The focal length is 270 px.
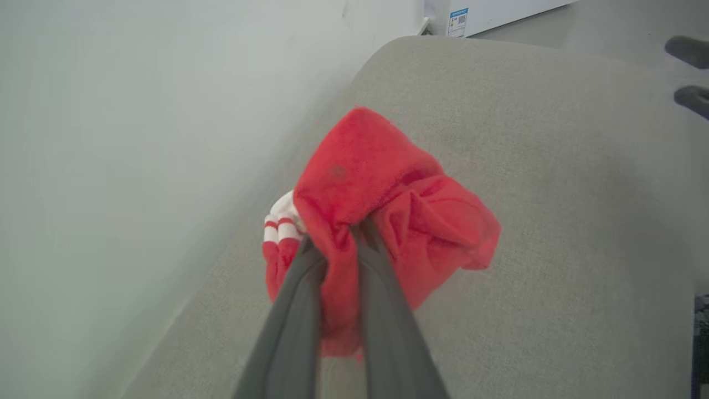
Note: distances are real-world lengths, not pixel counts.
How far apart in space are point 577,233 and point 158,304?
2.124 feet

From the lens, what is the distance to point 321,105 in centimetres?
68.5

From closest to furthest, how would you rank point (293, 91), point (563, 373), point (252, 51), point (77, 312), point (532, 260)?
point (563, 373) < point (532, 260) < point (77, 312) < point (252, 51) < point (293, 91)

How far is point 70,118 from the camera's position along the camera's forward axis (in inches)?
11.81

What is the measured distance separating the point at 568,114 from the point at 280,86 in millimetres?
514

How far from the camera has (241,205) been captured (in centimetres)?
56.4

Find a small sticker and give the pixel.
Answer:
(458, 22)

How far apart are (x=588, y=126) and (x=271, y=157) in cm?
56.9

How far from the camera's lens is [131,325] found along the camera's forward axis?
43.5 cm

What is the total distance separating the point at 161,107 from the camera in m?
0.382

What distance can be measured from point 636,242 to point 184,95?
62.9 centimetres

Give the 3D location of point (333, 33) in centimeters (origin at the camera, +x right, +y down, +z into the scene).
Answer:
(-5.0, -37.3, 64.0)

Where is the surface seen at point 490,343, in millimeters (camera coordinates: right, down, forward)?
(132, 149, 255)

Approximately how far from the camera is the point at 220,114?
0.463 metres

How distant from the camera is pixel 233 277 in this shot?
35.2 cm

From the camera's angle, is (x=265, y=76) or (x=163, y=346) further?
(x=265, y=76)

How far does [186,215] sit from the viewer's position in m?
0.465

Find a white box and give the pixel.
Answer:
(498, 10)

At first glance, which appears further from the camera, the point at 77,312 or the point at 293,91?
the point at 293,91
